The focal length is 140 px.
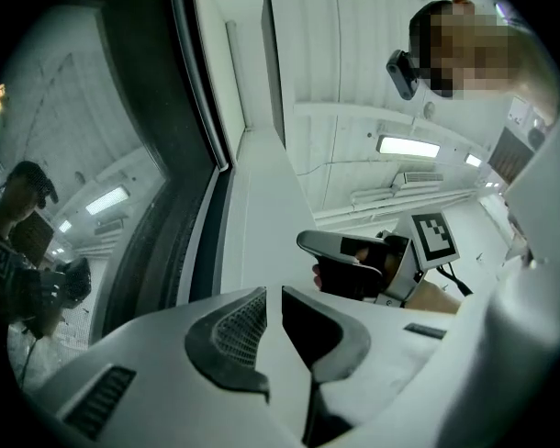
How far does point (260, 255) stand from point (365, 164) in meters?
2.063

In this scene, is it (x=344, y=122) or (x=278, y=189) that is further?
(x=344, y=122)

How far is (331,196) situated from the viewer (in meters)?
2.114

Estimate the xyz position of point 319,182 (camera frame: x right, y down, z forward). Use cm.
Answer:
(56.2, -58.6, 185.6)

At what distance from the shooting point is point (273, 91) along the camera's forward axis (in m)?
0.869

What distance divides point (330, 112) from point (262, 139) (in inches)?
30.04

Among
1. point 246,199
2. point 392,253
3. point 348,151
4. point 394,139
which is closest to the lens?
point 392,253

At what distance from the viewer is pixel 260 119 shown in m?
0.883

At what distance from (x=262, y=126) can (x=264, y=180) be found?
2.461 ft

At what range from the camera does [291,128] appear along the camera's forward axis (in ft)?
3.470

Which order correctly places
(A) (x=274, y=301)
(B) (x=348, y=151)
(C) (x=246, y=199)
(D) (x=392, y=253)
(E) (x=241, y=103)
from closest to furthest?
(D) (x=392, y=253)
(A) (x=274, y=301)
(C) (x=246, y=199)
(E) (x=241, y=103)
(B) (x=348, y=151)

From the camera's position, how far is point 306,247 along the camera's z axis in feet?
0.549

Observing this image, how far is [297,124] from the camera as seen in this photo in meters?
1.216

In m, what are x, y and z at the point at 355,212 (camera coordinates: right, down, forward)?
(1.089, -0.161, 1.847)

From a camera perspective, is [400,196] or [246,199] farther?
[400,196]

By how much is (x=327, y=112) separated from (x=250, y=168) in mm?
1015

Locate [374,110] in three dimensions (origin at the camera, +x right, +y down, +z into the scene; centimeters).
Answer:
(91.8, -109.3, 95.4)

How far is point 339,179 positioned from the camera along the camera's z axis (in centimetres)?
184.8

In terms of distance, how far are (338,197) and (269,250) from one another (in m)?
2.127

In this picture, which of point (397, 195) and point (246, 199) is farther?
point (397, 195)

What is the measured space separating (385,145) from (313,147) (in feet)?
2.604

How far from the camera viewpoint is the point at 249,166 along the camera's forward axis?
0.557 m

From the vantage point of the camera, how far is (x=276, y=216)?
372 mm
